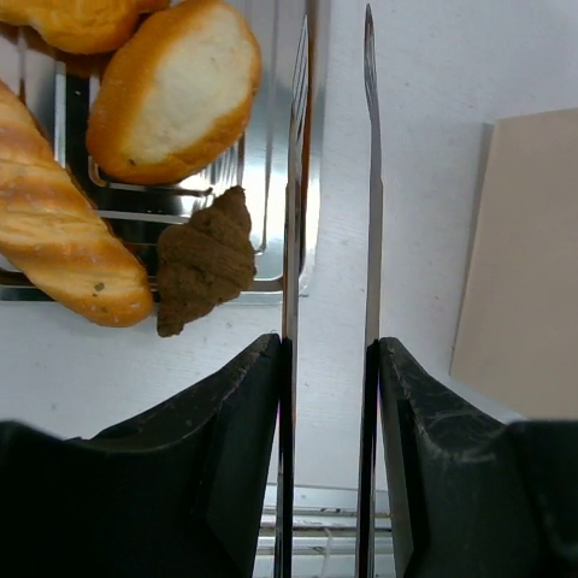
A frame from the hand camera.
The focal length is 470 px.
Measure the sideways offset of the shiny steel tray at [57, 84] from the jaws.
Just about 0.200 m to the left.
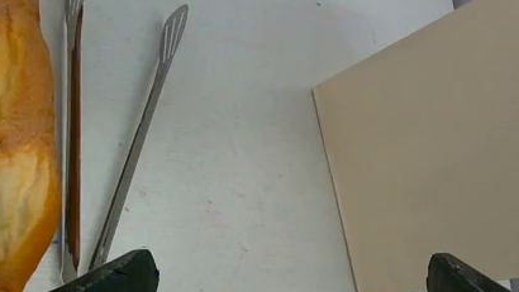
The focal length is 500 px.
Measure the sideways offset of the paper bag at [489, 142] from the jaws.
Just about 0.171 m to the right.
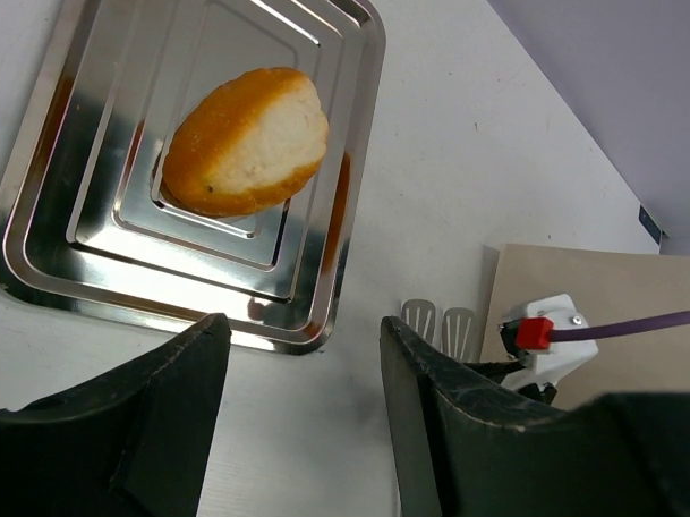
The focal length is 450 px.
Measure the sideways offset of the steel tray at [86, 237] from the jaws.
Just about 0.151 m to the left.
